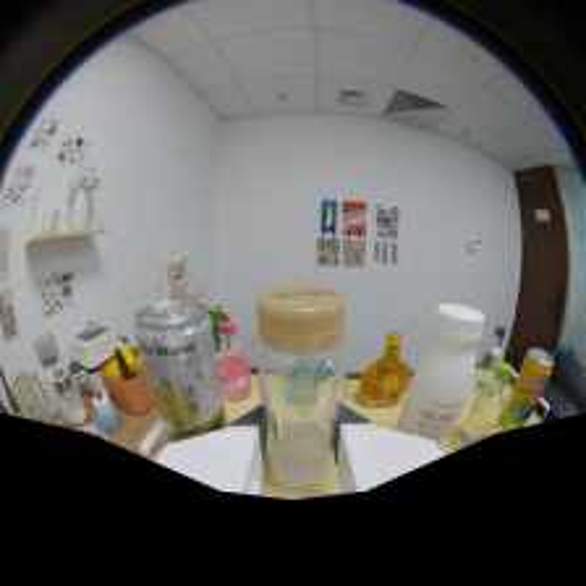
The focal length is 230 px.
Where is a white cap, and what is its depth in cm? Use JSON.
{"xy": [461, 325], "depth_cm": 11.2}
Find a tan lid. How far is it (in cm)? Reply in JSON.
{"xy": [296, 317], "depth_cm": 7.5}
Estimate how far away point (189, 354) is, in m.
0.122
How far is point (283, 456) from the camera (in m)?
0.095
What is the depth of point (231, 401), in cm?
25.5
